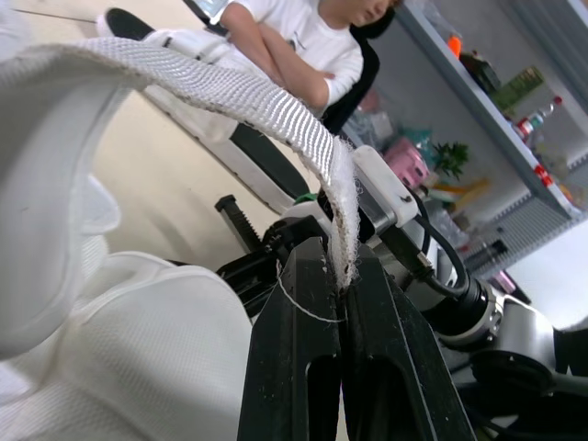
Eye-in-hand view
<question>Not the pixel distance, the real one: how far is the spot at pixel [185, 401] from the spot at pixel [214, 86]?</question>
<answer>distance from the spot at pixel [185, 401] to the spot at pixel [214, 86] is roughly 8.6 centimeters</answer>
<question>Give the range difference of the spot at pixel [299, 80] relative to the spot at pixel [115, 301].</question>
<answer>Compared with the spot at pixel [115, 301], the spot at pixel [299, 80] is farther from the lens by 93.6 centimeters.</answer>
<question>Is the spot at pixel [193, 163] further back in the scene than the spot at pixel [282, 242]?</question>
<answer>yes</answer>
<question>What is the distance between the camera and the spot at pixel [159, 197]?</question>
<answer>The spot at pixel [159, 197] appears at a camera distance of 26.2 centimeters.</answer>
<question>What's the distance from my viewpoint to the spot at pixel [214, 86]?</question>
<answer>Measured from the camera, the spot at pixel [214, 86] is 6.5 centimeters away.</answer>
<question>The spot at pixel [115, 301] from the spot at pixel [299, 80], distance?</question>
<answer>The straight-line distance between the spot at pixel [115, 301] and the spot at pixel [299, 80] is 103.2 centimeters.</answer>
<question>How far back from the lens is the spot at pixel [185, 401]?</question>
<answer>The spot at pixel [185, 401] has a depth from the camera of 10.2 centimeters.</answer>
